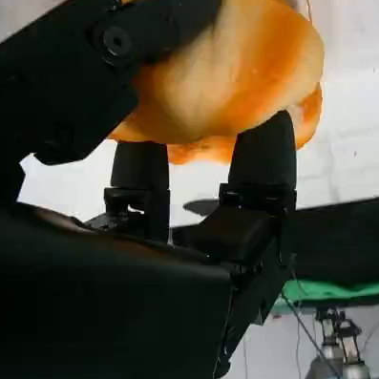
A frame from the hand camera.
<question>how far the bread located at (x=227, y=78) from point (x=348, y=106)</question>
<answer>5.8in</answer>
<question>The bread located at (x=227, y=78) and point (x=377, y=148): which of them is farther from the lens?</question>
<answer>Point (x=377, y=148)</answer>
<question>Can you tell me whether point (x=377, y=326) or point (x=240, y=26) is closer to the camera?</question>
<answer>Point (x=240, y=26)</answer>
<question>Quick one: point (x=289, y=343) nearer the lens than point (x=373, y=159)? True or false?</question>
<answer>False</answer>
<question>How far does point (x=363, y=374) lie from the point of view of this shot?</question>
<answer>41.5in</answer>
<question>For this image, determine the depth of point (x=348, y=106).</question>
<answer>8.9in</answer>
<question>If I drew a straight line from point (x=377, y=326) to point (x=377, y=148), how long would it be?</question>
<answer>59.8in</answer>
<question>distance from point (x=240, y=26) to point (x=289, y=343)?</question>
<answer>67.4in</answer>
